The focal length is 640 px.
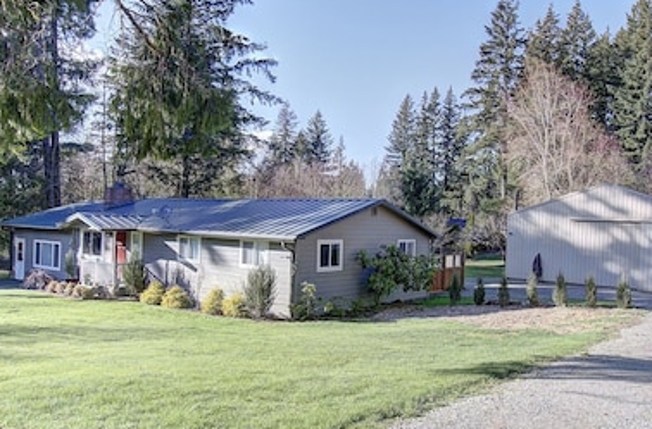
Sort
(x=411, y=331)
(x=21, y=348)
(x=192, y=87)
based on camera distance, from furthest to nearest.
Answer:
(x=411, y=331) → (x=21, y=348) → (x=192, y=87)

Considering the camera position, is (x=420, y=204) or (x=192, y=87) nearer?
(x=192, y=87)

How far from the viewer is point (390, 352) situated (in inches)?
394

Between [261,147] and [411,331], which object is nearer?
[411,331]

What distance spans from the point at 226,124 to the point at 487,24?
139 feet

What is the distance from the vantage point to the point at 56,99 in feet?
24.4

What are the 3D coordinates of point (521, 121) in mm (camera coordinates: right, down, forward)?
(11006, -5195, 35869)

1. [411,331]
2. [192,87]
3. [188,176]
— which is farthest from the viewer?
[188,176]

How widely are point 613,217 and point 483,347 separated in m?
15.9

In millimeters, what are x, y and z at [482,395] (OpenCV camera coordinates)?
(1671, 1938, 6726)

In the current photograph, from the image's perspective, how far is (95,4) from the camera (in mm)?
7913

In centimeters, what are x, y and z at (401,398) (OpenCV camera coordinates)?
(75, 185, 633)

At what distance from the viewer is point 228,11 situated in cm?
2549

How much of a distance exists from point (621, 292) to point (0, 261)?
34.6m

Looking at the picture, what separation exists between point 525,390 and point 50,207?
3246 cm

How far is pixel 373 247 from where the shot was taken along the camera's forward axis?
20372 mm

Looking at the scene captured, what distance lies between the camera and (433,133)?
175 ft

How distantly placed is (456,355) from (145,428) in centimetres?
565

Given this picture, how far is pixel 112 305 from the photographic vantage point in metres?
20.7

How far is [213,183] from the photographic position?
117 feet

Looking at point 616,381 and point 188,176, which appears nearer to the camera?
point 616,381

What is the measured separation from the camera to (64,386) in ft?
21.8

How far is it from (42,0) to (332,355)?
19.6ft
